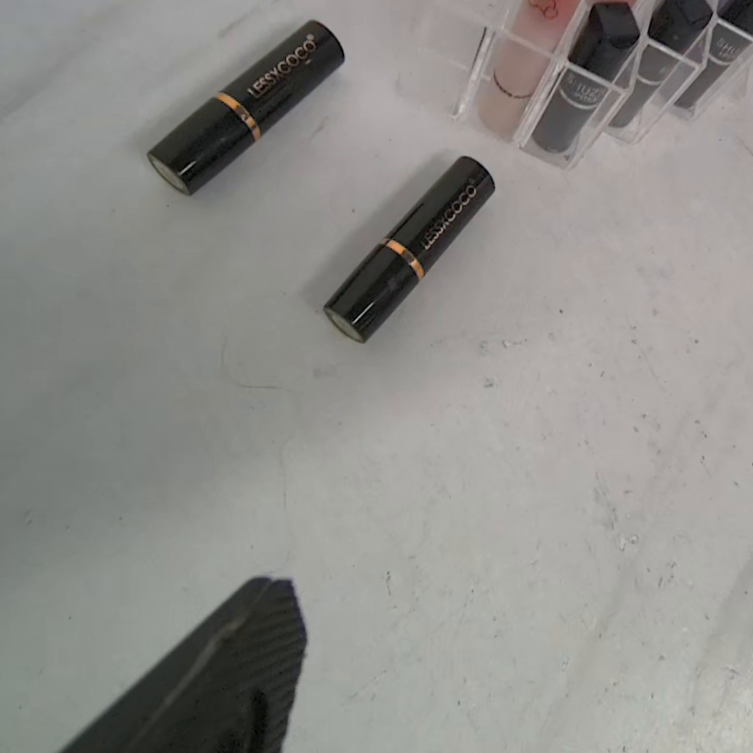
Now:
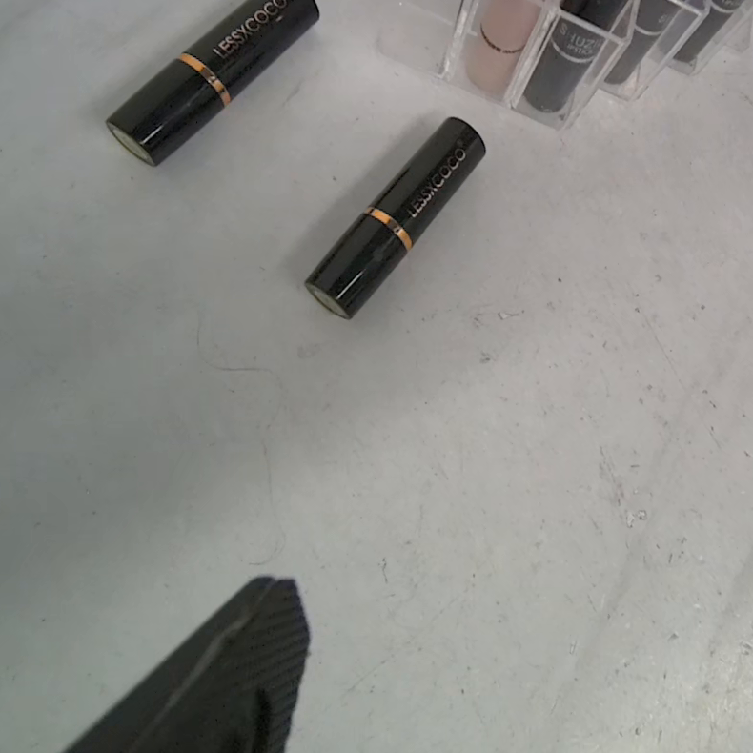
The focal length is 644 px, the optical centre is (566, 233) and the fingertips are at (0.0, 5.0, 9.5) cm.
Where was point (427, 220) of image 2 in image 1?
[439, 251]
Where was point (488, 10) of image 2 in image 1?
[501, 59]
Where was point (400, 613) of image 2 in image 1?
[402, 624]
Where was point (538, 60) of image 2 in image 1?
[546, 106]
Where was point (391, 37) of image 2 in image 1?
[410, 79]
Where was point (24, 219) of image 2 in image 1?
[68, 242]
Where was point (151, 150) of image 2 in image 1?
[186, 180]
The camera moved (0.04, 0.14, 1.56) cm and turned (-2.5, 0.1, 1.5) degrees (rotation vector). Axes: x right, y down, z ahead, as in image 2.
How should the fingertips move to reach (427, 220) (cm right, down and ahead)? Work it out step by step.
Match in image 1: (439, 251)
Lens distortion: small, but non-square pixels can throw off triangulation
Depth by eye ≈ 23.0 cm
Right of the camera = (x - centre x) × depth / focal length = (427 - 566) × 23.0 / 644 = -5.0 cm
Down from the camera = (y - centre y) × depth / focal length = (220 - 233) × 23.0 / 644 = -0.5 cm
Offset = (right, down, depth) - fingertips = (-5.0, -0.5, 23.0) - (0.0, 5.0, 9.5) = (-5.0, -5.5, 13.5) cm
If I closed now, would that point be between the fingertips? no
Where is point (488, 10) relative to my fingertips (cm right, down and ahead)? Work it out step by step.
Match in image 1: (501, 59)
Lens distortion: small, but non-square pixels can throw off triangulation
Depth by eye ≈ 22.8 cm
Right of the camera ≈ -2.8 cm
Down from the camera ≈ -7.4 cm
Offset = (right, down, depth) - fingertips = (-2.8, -7.4, 22.8) - (0.0, 5.0, 9.5) = (-2.8, -12.4, 13.3) cm
If I closed now, would that point be between the fingertips? no
